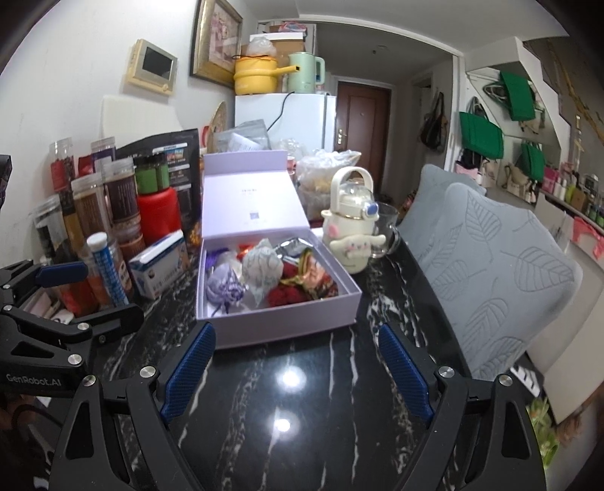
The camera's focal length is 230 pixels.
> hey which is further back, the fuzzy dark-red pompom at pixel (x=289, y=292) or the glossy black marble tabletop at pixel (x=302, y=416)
The fuzzy dark-red pompom
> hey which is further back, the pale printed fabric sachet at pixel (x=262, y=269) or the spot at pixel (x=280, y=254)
The spot at pixel (x=280, y=254)
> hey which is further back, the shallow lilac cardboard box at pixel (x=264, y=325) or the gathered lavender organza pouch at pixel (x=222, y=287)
The gathered lavender organza pouch
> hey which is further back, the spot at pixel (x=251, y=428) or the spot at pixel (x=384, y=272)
The spot at pixel (x=384, y=272)
